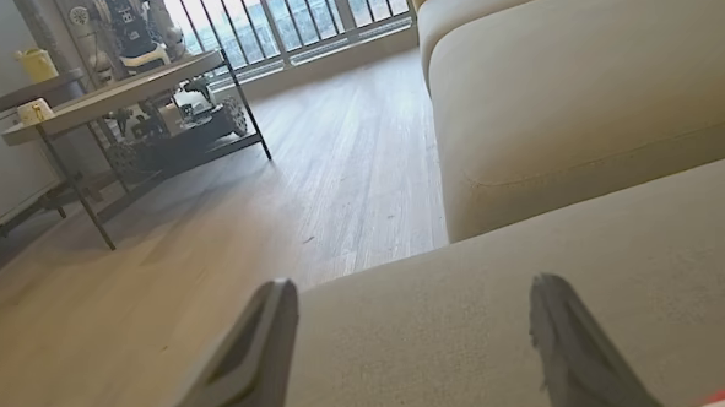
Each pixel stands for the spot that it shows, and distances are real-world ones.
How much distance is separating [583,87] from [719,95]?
169 mm

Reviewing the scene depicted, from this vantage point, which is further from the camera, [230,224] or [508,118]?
[230,224]

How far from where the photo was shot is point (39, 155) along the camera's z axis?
2.71 meters

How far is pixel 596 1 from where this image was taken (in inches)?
48.78

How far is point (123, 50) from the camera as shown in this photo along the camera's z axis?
9.354ft

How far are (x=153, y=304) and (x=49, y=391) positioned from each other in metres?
0.32

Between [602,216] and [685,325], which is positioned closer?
[685,325]

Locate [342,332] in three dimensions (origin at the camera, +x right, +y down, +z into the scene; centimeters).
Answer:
(-1.3, 8.9, 41.0)

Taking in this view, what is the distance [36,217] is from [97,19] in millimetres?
976

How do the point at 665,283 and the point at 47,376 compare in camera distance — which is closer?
the point at 665,283

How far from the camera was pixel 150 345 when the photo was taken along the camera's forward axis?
1.38 metres

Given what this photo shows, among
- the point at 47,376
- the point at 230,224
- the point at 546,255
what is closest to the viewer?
the point at 546,255

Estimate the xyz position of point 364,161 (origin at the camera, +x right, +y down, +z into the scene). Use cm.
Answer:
(1.3, -14.3, 207.7)

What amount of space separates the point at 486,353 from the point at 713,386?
0.382 feet

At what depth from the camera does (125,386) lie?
1256 mm

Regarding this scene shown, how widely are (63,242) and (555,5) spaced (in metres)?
2.00

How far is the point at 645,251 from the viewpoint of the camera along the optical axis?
35.4 cm

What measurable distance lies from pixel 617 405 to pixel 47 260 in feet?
8.18

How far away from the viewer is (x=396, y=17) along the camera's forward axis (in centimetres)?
398.1

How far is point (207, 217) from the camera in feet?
6.86

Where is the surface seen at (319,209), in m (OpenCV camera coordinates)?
(-0.124, 0.018, 1.801)

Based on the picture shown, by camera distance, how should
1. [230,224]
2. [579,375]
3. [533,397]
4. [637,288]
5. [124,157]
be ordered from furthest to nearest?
[124,157] > [230,224] > [637,288] > [533,397] > [579,375]

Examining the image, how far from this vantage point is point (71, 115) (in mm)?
1980
